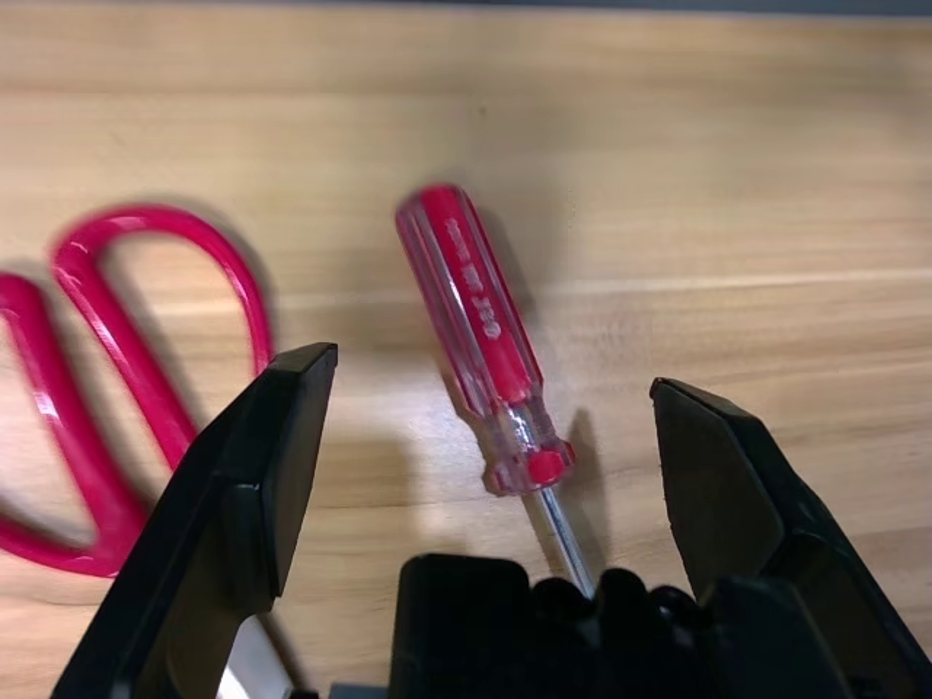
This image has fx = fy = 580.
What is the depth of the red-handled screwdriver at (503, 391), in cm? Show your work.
Real span ≈ 2.2 cm
Edges: (466, 406), (542, 376)
Span in the image = sqrt((542 - 466)^2 + (406 - 376)^2) = 82 px
Distance = focal length * real span / span in the image = 580 * 2.2 / 82 = 15.6 cm
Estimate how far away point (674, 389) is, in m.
0.119
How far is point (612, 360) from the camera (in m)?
0.164
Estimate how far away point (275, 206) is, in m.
0.173
